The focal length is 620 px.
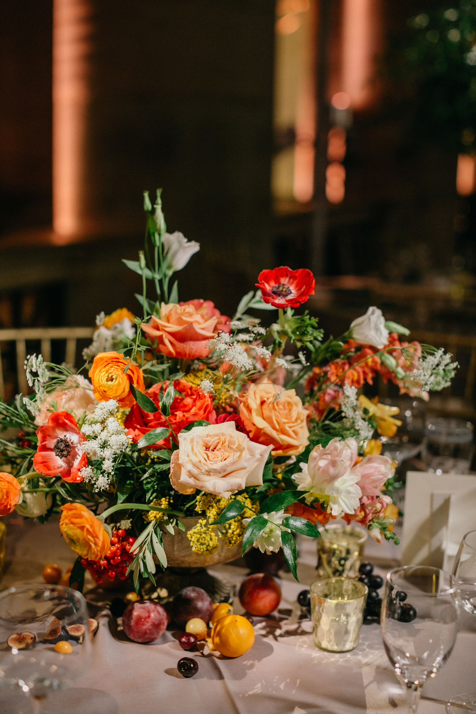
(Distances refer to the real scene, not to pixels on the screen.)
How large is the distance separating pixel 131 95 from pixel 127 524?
12.0 ft

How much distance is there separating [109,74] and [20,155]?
0.75 metres

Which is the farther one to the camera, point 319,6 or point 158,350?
point 319,6

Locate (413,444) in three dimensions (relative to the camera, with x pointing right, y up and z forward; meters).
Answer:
(0.36, -0.18, 1.26)

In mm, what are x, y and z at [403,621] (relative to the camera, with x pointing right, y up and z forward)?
(187, -299, 698)

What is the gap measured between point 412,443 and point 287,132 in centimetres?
709

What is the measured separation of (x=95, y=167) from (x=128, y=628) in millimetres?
3473

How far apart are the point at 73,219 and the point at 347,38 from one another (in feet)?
19.0

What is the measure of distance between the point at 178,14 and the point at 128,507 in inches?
161

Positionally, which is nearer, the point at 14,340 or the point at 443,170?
the point at 14,340

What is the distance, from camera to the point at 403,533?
1021 millimetres

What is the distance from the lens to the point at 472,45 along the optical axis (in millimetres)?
3754

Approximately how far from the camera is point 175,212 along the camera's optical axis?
4.22 meters

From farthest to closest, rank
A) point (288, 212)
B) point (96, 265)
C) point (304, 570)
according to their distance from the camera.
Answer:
1. point (288, 212)
2. point (96, 265)
3. point (304, 570)

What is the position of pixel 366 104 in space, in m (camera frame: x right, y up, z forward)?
(1.66, 3.26, 7.96)

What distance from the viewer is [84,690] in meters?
0.77

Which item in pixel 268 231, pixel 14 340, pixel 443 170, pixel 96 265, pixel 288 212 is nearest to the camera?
pixel 14 340

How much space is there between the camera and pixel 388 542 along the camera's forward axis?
118cm

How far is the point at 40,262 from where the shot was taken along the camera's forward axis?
125 inches

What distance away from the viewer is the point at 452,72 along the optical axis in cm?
386

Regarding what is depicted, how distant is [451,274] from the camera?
5520 millimetres

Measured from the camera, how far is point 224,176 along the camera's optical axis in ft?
14.6

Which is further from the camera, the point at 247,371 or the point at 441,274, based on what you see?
the point at 441,274
